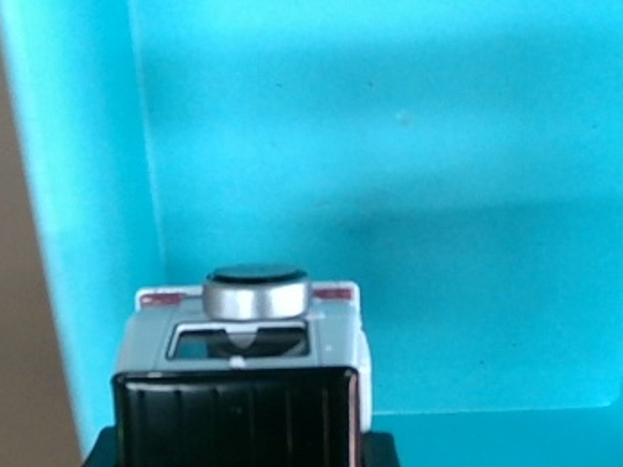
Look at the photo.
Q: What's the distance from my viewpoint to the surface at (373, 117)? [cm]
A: 29.1 cm
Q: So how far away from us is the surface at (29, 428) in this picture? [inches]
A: 13.9 in
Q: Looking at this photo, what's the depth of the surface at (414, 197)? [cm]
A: 30.6 cm
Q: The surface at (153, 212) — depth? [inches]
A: 12.0 in
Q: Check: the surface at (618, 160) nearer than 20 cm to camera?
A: No
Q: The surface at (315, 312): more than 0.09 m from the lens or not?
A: Yes
